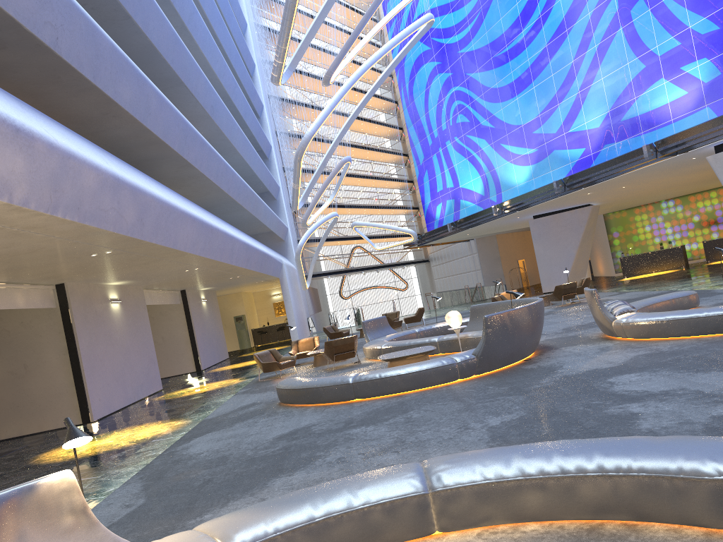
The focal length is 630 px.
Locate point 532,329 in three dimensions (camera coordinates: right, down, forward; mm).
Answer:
(3010, 651, 11048)

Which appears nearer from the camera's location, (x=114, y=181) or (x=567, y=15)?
(x=114, y=181)

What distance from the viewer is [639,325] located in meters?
10.7

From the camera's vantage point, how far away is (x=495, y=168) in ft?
105

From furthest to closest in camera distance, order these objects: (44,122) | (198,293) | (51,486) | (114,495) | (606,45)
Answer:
1. (198,293)
2. (606,45)
3. (44,122)
4. (114,495)
5. (51,486)

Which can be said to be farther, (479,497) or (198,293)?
(198,293)

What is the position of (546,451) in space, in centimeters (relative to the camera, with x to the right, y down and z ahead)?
(124, 107, 421)

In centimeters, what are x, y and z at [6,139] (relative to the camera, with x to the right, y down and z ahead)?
(-370, -159, 652)

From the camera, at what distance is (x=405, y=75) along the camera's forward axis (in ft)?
131

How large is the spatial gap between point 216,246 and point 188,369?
35.0 feet

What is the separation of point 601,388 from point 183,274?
14.6 metres

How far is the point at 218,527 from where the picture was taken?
400 centimetres

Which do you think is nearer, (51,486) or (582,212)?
(51,486)

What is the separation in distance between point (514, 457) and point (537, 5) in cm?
2683

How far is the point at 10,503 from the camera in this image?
11.9ft

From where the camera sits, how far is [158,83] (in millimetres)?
18827

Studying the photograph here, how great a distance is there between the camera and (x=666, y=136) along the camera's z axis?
2154cm

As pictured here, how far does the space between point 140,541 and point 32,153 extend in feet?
14.6

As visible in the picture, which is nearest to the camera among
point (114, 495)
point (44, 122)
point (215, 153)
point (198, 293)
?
point (114, 495)

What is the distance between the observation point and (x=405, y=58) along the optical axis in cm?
3939

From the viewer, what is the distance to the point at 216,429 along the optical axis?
10.4m

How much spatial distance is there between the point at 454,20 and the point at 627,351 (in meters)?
27.8

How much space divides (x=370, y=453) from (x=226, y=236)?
12.0 meters
